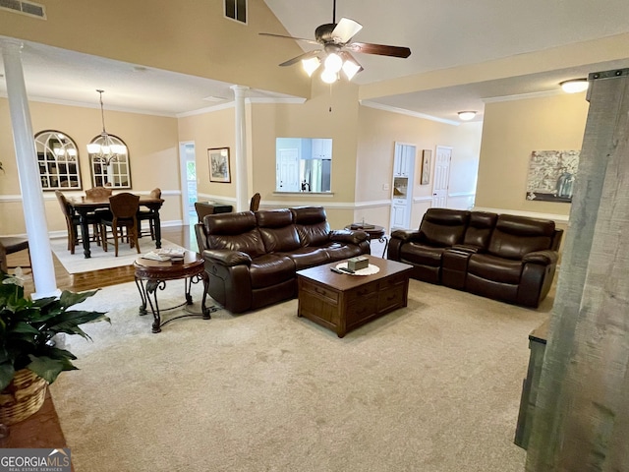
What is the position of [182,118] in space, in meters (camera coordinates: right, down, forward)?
(-3.25, -2.89, 8.16)

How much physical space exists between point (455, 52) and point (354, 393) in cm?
461

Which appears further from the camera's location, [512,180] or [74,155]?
[74,155]

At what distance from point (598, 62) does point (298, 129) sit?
436 centimetres

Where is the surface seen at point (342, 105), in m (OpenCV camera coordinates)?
(0.52, -2.43, 6.19)

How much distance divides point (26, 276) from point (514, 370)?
577 centimetres

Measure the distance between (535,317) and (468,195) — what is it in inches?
267

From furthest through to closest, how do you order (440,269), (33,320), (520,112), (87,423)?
(520,112) > (440,269) > (87,423) > (33,320)

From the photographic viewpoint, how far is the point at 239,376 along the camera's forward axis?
242 centimetres

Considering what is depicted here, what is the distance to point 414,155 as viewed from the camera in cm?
757

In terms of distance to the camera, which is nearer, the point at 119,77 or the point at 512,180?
the point at 119,77

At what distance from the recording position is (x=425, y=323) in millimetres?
3297

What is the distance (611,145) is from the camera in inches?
41.9

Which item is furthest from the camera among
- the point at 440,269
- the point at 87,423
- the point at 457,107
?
the point at 457,107

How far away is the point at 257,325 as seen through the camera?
3.19 m

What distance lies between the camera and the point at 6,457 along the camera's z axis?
1.06 meters

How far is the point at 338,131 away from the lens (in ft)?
20.6

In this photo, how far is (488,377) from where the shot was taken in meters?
2.47

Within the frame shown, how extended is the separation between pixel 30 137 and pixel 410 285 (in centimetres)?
460

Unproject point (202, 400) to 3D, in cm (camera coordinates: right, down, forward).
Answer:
(-73, 107, 216)

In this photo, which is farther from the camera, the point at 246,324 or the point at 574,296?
the point at 246,324

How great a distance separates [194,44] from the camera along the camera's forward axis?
4.48 meters

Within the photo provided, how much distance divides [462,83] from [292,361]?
4.54m
